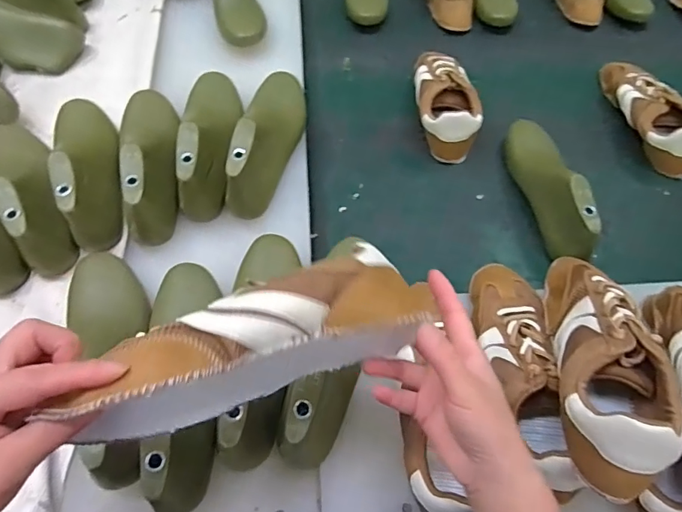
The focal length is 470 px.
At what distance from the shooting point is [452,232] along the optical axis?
64.8 cm

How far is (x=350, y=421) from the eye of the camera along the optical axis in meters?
0.477

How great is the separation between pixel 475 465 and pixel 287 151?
0.460 m

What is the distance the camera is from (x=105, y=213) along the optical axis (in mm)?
573

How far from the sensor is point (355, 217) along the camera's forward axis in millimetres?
662

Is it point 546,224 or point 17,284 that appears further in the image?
point 546,224

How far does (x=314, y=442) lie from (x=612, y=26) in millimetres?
942

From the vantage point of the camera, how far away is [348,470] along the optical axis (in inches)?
18.04

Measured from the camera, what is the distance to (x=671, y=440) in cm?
33.2

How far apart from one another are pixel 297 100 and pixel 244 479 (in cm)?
49.6

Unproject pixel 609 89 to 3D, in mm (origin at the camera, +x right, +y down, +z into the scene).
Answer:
(446, -276, 778)

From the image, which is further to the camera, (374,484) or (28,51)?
(28,51)

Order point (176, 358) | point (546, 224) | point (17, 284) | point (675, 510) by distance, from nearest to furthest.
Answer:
point (176, 358) < point (675, 510) < point (17, 284) < point (546, 224)

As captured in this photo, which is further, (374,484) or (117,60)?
(117,60)

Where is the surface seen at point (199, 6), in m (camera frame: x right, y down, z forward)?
(-0.249, -0.438, 0.822)

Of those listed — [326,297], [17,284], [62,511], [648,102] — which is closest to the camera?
[326,297]

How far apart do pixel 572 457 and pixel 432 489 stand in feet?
0.380

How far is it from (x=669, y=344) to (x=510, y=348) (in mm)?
142

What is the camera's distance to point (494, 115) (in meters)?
0.769

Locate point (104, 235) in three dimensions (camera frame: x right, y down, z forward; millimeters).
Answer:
(-289, -25, 572)

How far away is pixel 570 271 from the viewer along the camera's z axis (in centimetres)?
47.7

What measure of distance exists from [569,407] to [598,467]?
4.6cm

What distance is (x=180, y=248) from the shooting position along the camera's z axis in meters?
0.583
